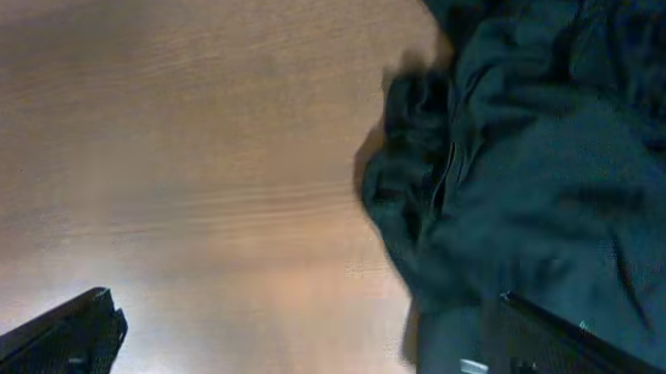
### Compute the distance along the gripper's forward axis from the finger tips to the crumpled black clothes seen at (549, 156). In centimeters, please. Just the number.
24.4

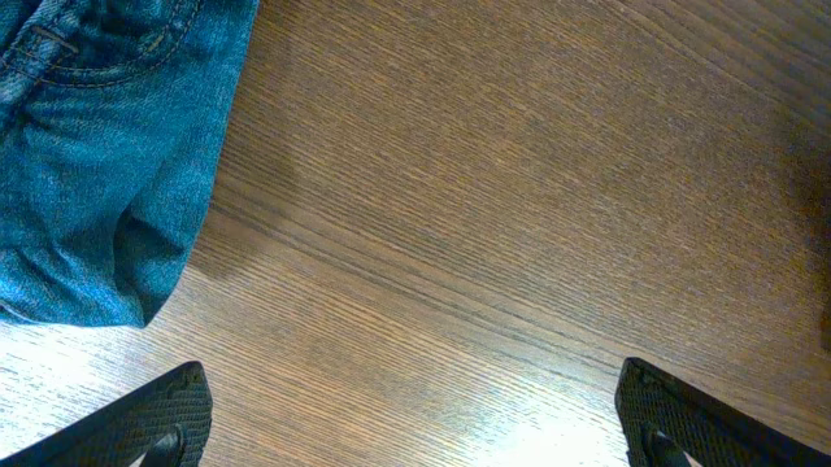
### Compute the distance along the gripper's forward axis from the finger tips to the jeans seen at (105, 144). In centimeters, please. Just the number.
7.4

